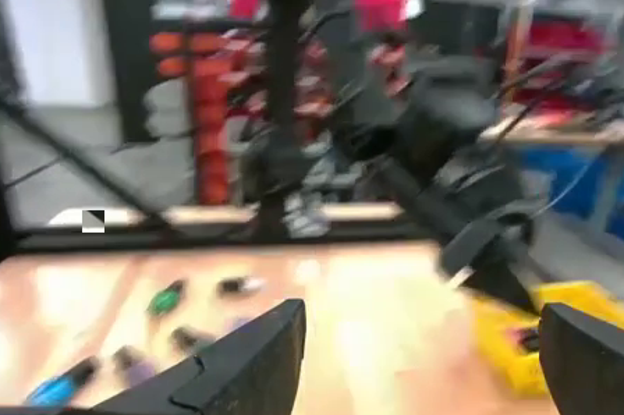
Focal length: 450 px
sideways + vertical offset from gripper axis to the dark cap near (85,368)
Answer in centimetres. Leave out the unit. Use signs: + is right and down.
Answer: -27.1, 19.3
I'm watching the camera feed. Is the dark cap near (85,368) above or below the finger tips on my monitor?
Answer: below
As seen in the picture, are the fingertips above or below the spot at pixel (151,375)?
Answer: above
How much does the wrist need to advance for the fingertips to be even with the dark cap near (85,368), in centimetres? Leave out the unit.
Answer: 23.6
